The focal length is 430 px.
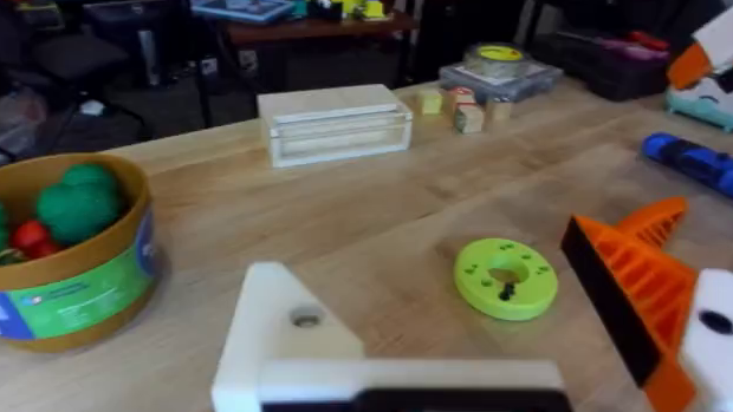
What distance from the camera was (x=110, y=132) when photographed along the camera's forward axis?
243.2 cm

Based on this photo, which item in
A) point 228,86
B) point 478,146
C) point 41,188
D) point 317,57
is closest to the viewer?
point 41,188

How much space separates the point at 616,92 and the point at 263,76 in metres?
1.167

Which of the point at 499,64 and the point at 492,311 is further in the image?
the point at 499,64

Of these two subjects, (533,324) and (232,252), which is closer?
(533,324)

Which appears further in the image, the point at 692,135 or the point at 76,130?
the point at 76,130

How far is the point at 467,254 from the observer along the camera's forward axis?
1.301 ft

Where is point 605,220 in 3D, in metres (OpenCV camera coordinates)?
(0.267, 0.016, 0.482)

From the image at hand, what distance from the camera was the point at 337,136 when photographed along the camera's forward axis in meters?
0.566

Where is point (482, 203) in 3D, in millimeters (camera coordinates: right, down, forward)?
(134, -3, 497)

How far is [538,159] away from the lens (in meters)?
0.584

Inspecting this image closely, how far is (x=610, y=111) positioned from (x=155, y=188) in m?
0.708

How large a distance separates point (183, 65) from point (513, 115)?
2926mm

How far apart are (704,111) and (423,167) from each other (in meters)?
0.491

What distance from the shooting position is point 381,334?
34.3 cm

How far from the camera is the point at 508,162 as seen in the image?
575mm

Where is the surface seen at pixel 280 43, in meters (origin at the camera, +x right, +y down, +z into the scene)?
(-0.289, -0.551, 1.459)

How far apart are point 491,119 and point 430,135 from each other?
117mm

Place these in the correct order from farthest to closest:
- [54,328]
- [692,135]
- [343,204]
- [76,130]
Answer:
[76,130] → [692,135] → [343,204] → [54,328]

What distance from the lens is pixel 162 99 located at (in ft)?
9.222

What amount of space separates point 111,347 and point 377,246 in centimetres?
24.0

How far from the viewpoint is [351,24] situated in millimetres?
1512

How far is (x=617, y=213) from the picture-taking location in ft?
1.620
